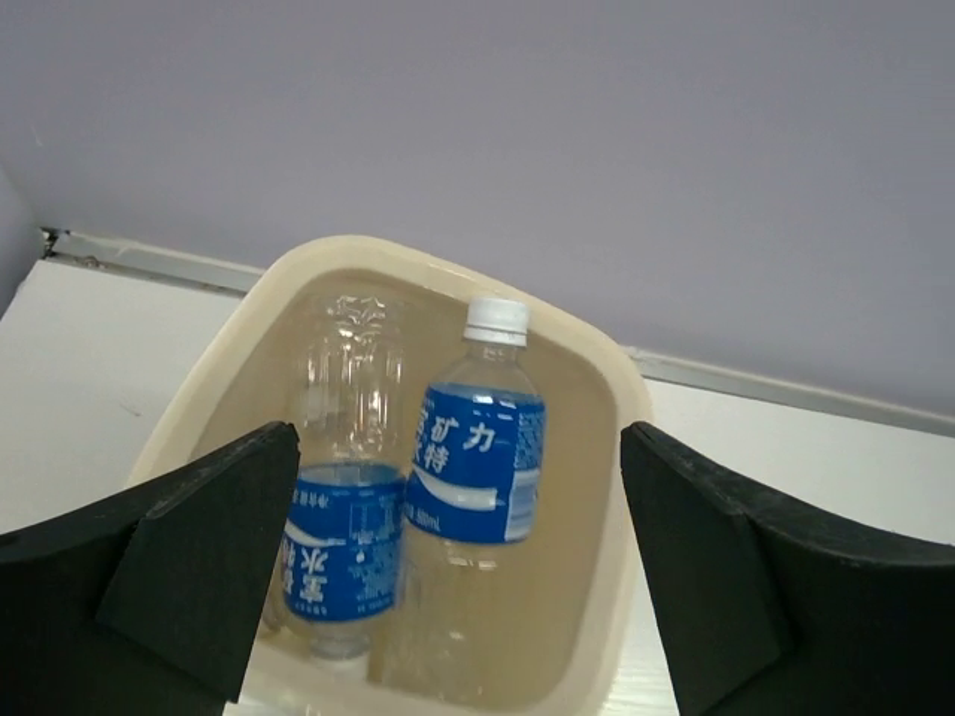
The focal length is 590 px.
Is the white cap seen at [496, 319] over 1.9 cm across?
A: No B: Yes
Answer:
B
Image-space vertical direction needed to move the bin seen at [572, 600] onto the white cap seen at [496, 319]: up or down?
A: up B: down
Answer:
A
what move in the camera's directions, left/right, up/down and forward/back, gets the blue-labelled bottle seen at [479, 448] to where the bin seen at [572, 600] is?
A: right: 4.0 cm / down: 6.3 cm / back: 1.8 cm B: right: 4.0 cm / up: 6.3 cm / back: 1.8 cm C: left: 4.0 cm / down: 6.3 cm / back: 1.8 cm D: left: 4.0 cm / up: 6.3 cm / back: 1.8 cm
Answer:
A
